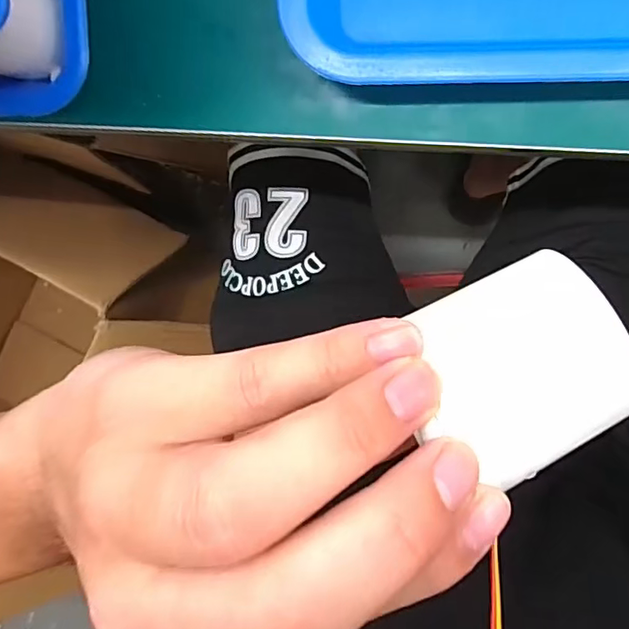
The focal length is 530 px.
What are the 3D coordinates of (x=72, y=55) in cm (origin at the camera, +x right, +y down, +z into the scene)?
(-11.4, -12.6, 26.0)

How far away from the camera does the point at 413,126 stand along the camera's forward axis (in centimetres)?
25.4

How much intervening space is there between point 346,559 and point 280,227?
39.9cm

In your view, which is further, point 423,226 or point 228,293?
point 423,226

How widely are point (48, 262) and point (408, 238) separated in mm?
605

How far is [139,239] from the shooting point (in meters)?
0.76

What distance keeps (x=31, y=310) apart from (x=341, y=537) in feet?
3.95

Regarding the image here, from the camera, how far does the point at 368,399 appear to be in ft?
0.37

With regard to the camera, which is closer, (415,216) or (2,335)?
(415,216)

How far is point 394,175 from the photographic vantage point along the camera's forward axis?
969 mm

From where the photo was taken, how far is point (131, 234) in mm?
768

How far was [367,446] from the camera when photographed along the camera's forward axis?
110 millimetres

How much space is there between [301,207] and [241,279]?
86 mm

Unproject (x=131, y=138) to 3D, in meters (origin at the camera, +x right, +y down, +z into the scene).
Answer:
(-0.213, -0.215, 0.651)

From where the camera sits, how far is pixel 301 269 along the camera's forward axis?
47.7 cm

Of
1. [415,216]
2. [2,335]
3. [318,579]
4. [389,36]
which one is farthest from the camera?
[2,335]

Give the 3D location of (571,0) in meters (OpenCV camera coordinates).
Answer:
(0.128, -0.156, 0.225)

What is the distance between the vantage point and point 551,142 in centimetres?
24.5

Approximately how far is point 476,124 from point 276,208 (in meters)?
0.27

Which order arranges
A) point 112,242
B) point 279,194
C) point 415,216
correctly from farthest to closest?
point 415,216
point 112,242
point 279,194

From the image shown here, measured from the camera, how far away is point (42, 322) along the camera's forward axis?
1.18 metres

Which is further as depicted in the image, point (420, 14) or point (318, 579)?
point (420, 14)

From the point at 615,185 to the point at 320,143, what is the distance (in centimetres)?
29.2
